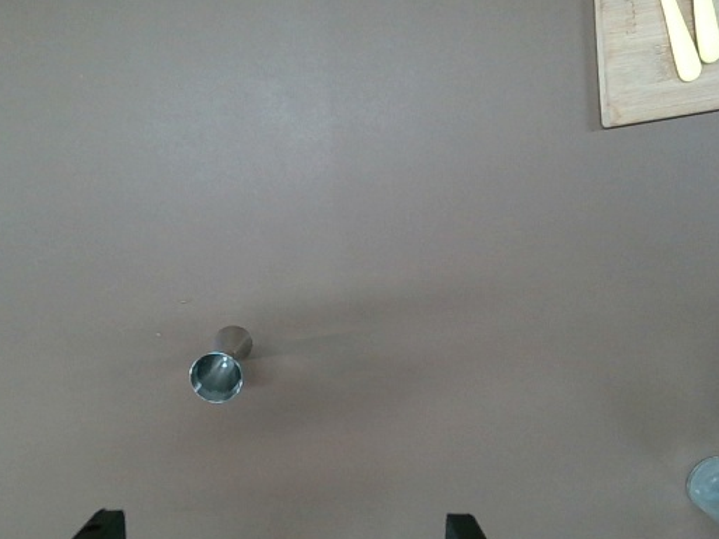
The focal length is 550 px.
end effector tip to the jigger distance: 36.6 centimetres
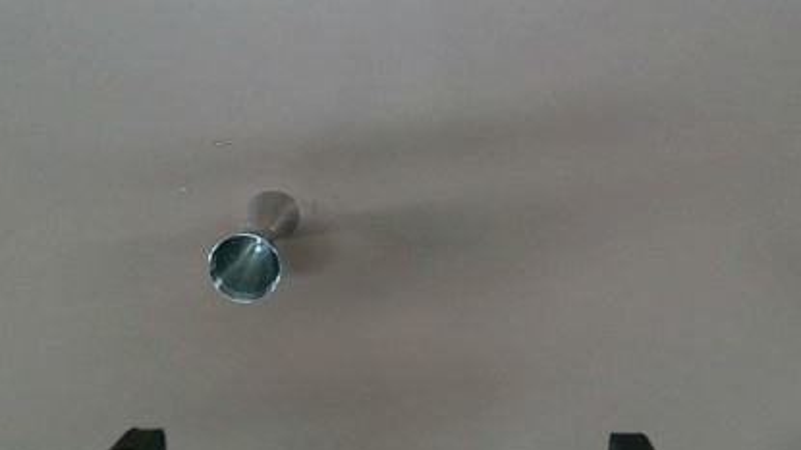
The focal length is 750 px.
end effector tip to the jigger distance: 36.5 centimetres
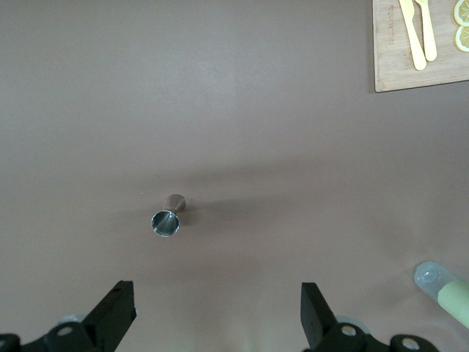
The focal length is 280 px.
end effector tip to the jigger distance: 36.4 centimetres
